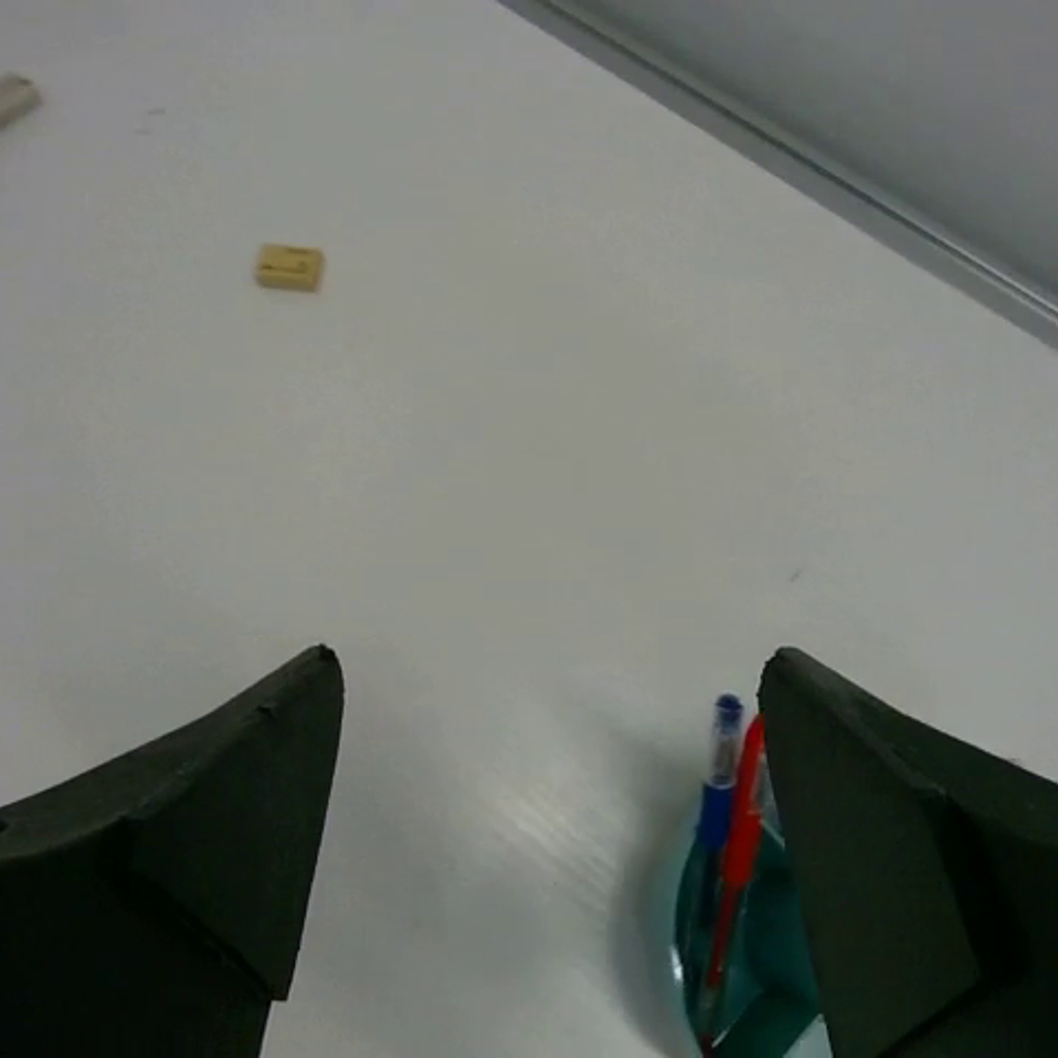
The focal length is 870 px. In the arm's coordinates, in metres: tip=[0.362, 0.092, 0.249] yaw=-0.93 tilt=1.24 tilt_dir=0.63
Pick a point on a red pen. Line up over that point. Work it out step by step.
Red pen: at (741, 847)
Where the gripper would land: (530, 806)
Gap right in the picture ~ 0.073 m
Gap up in the picture ~ -0.022 m
Picture right, in the arm's axes = (cos(yaw), sin(yaw)) = (cos(-0.93), sin(-0.93)) = (0.598, -0.802)
Picture up, in the arm's axes = (-sin(yaw), cos(yaw)) = (0.802, 0.598)
Move = gap right * picture right + gap up * picture up = 0.073 * (0.598, -0.802) + (-0.022) * (0.802, 0.598) = (0.026, -0.072) m
Target = tip + move = (0.362, 0.092) + (0.026, -0.072) = (0.388, 0.020) m
Length of the move = sqrt(0.026**2 + (-0.072)**2) = 0.077 m
Lined up to begin with (within 0.02 m)? 0.077 >= 0.02, so no
